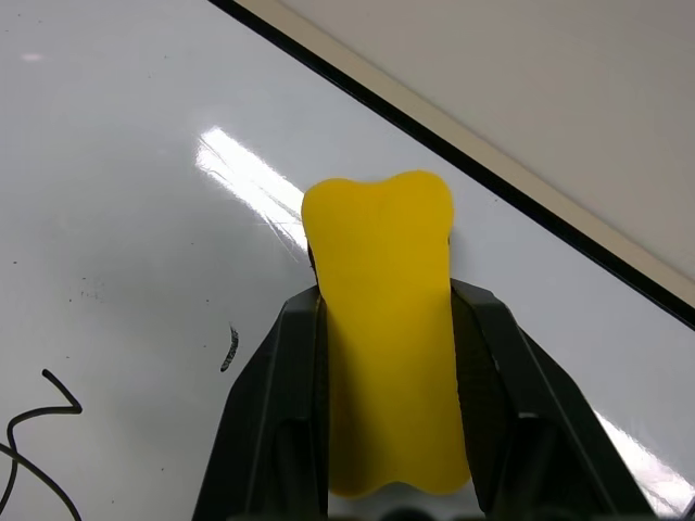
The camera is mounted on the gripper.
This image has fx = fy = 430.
1. If you measured straight from the eraser at (388, 326) to the spot at (129, 160) with a ruler, what would you get?
9.6 cm.
2. Work out how far the eraser at (388, 326) is from the camera's viewpoint.
8.9 cm.
3. Estimate depth: the spot at (235, 263).
12.2 cm.
4. Please report the distance between the lens and the spot at (554, 167).
12.4 cm.
5. Camera-wise, the spot at (596, 233) or the spot at (414, 350), which is closer?
The spot at (414, 350).
